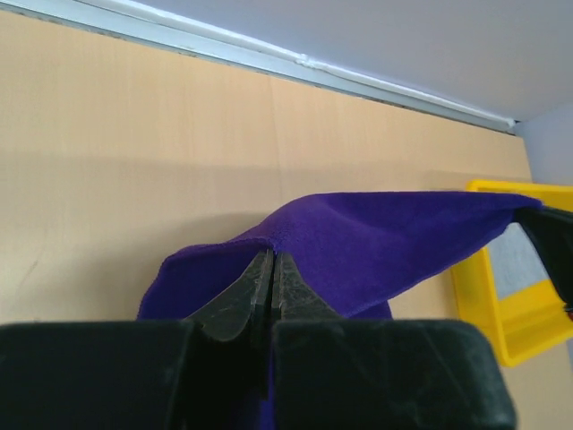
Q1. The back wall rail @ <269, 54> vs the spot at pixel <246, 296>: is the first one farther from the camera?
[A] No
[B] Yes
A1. B

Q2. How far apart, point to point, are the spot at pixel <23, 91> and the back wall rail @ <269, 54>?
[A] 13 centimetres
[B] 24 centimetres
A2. B

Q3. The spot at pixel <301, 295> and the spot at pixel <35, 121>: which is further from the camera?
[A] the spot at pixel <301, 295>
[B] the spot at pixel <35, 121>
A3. B

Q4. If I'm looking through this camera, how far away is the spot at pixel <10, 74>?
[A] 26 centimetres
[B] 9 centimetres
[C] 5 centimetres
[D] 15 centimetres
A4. A

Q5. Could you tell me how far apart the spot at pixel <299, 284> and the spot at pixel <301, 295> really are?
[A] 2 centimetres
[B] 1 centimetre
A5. B

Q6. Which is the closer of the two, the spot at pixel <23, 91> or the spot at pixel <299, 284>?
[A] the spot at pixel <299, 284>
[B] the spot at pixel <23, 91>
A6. A

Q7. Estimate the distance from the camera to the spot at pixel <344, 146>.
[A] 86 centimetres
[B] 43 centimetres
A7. B

